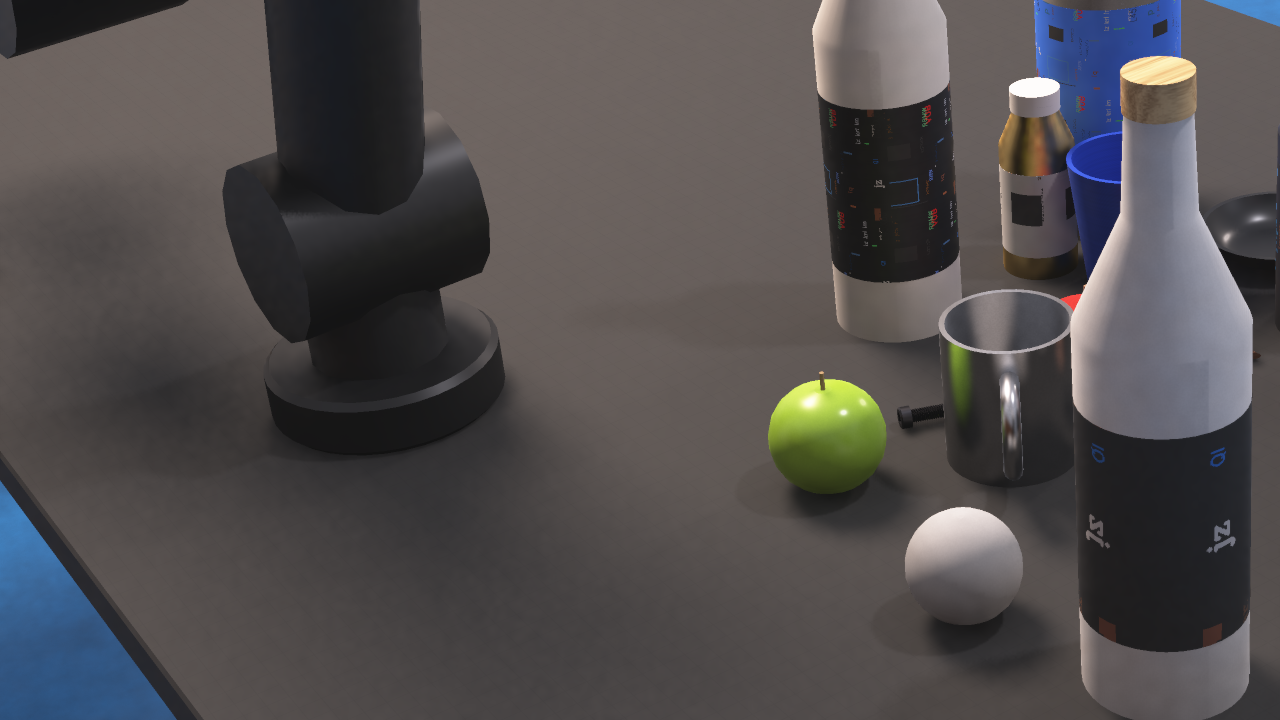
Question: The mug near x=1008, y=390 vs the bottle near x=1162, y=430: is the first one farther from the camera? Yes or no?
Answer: Yes.

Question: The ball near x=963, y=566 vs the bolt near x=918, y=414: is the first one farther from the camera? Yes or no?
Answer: No.

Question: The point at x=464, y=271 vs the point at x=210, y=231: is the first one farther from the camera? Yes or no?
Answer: No.

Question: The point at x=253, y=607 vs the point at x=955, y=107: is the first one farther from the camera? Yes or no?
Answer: No.

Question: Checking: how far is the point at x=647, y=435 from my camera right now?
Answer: 4.4 feet.

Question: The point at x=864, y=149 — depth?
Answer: 4.4 feet.

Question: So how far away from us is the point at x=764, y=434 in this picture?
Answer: 4.4 feet.

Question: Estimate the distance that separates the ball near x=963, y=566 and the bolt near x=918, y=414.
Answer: 0.7 feet.

